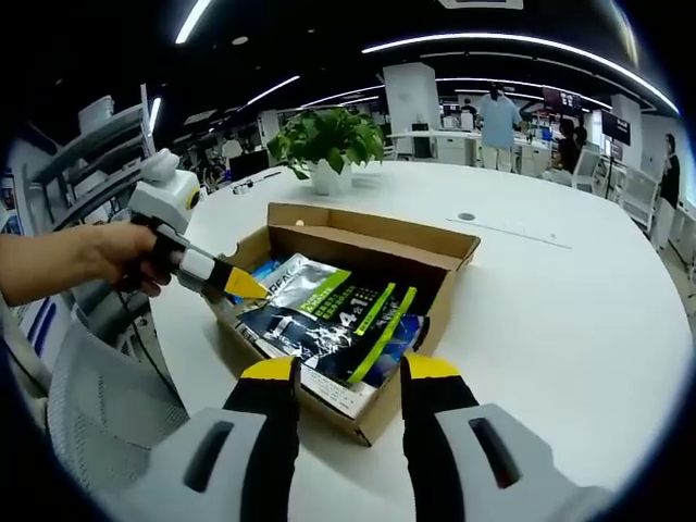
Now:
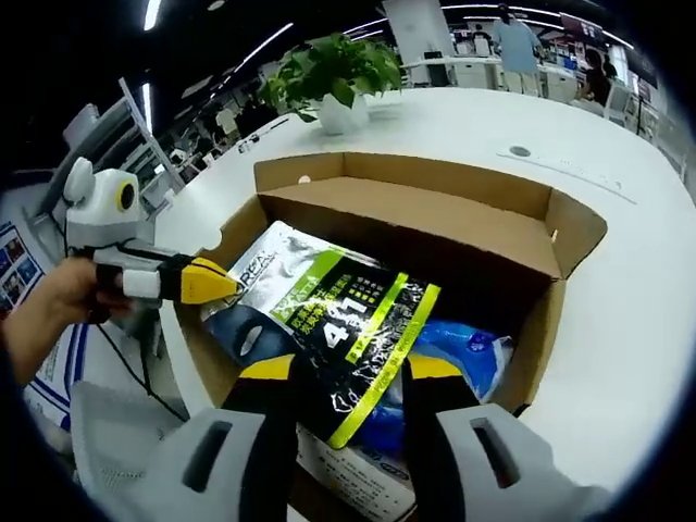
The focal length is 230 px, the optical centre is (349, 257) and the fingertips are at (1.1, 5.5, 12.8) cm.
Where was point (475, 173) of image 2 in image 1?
[422, 229]
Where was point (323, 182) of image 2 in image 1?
[313, 227]
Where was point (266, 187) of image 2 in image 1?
[274, 222]
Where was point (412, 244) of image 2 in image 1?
[386, 263]
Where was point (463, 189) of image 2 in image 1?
[413, 240]
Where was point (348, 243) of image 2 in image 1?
[345, 265]
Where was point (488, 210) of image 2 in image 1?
[426, 252]
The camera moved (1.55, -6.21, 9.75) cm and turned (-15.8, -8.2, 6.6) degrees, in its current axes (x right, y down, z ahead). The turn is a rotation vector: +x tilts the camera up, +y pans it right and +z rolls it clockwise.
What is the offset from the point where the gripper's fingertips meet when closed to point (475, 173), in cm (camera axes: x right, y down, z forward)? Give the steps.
Same point in image 1: (422, 229)
Lens distortion: too large to triangulate
Depth by eye ≈ 21.4 cm
Right of the camera ≈ 14.0 cm
Down from the camera ≈ -9.2 cm
Offset = (right, down, depth) - fingertips = (14.0, -9.2, 21.4) - (1.1, 5.5, 12.8) = (12.9, -14.7, 8.6) cm
Between the fingers? no
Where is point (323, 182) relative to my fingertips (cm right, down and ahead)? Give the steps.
Same point in image 1: (313, 227)
Lens distortion: too large to triangulate
Depth by eye ≈ 29.6 cm
Right of the camera ≈ -3.4 cm
Down from the camera ≈ -10.1 cm
Offset = (right, down, depth) - fingertips = (-3.4, -10.1, 29.6) - (1.1, 5.5, 12.8) = (-4.5, -15.6, 16.8) cm
Between the fingers? no
